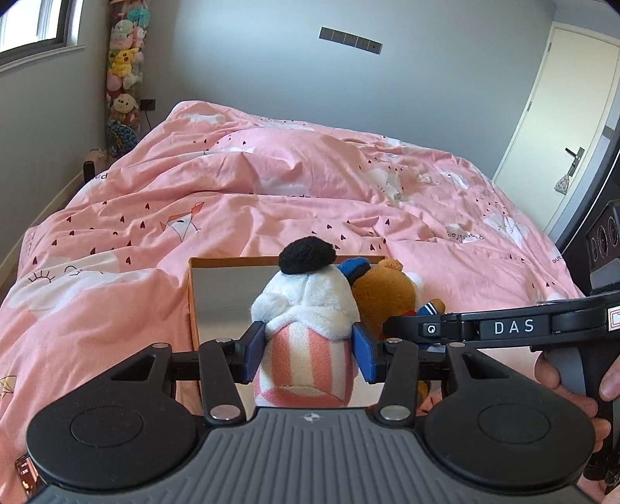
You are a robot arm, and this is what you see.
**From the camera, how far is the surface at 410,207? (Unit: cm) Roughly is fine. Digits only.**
76

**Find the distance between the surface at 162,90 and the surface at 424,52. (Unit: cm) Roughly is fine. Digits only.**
184

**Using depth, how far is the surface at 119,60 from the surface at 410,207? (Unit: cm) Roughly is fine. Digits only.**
183

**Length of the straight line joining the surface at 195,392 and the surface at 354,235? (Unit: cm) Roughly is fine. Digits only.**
40

